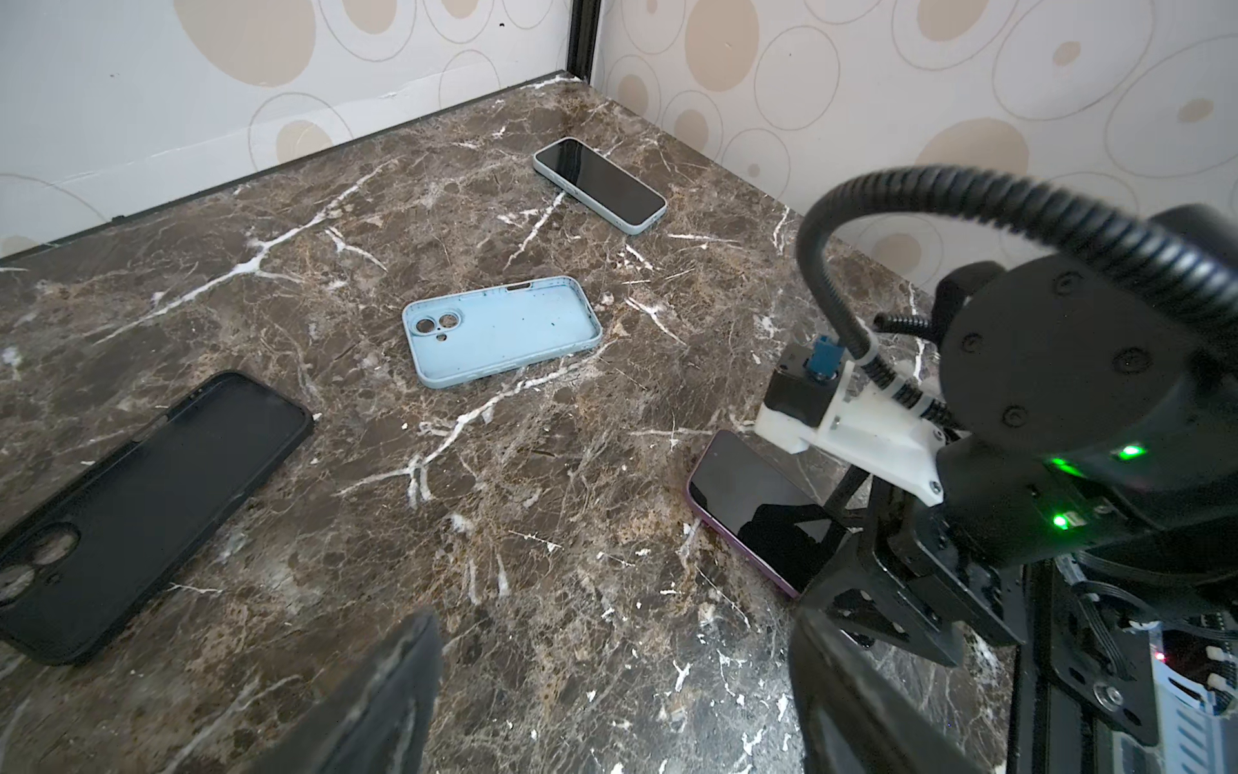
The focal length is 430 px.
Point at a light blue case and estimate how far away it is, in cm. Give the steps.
Position in the image: (487, 331)
Edge pixels: (411, 349), (588, 302)
Size in pixels = sqrt((588 - 411)^2 + (349 - 302)^2) = 183 px
Actual size: about 15.1 cm
Depth = focal length * actual size / size in pixels = 430 * 15.1 / 183 = 35.5 cm
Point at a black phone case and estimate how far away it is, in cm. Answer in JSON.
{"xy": [100, 587], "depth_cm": 21.8}
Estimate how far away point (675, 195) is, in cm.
51.8
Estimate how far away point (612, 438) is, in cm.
32.5
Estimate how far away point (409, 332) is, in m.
0.332
